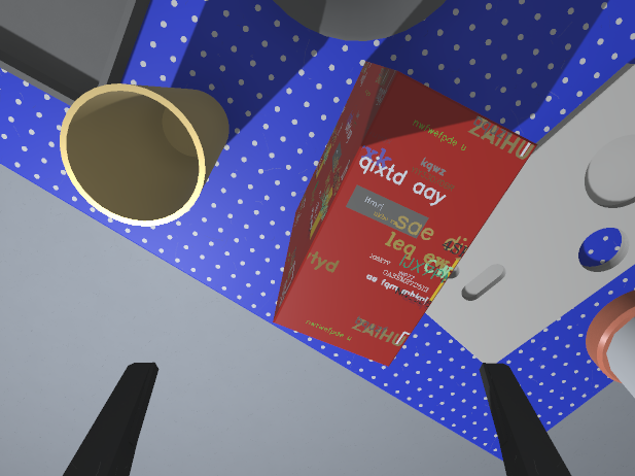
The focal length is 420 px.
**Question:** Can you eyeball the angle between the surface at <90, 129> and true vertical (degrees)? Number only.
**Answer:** 6

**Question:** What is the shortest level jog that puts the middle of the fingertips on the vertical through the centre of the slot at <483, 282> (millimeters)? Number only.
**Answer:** 152

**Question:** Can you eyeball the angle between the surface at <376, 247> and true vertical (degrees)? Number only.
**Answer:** 90

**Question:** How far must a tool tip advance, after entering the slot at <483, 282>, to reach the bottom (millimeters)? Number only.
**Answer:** 6

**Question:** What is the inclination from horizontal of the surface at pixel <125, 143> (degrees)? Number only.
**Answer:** 84

